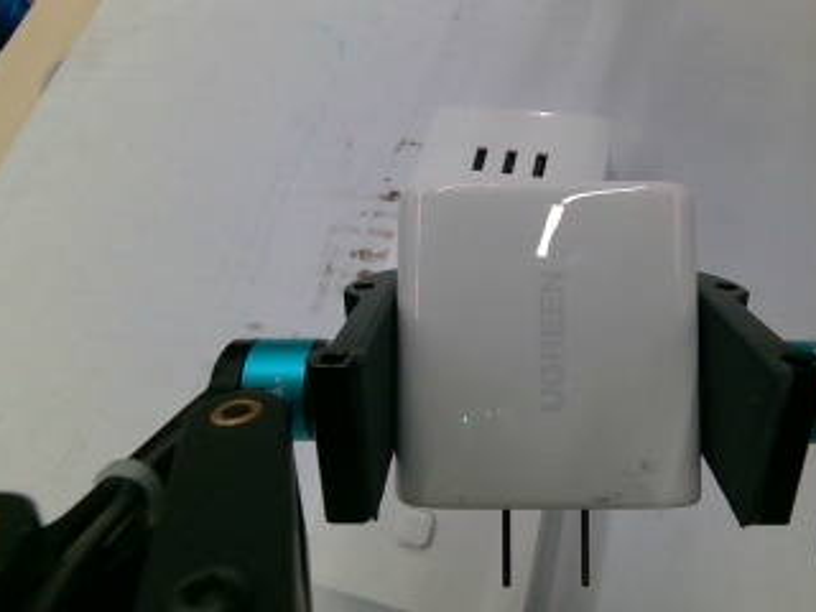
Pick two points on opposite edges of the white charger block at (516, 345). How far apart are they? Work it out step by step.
True size ≈ 4.4 cm
Opposite edges: (401, 345), (694, 345)
Size in the image = 694 − 401 = 293 px
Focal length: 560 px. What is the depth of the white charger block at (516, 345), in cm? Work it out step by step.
Distance = focal length × true size / size in the image = 560 × 4.4 / 293 = 8.4 cm
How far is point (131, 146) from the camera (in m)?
0.332
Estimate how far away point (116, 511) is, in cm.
6.4
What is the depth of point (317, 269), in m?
0.279
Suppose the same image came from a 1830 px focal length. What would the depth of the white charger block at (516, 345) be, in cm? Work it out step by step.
Distance = focal length × true size / size in the image = 1830 × 4.4 / 293 = 27.5 cm
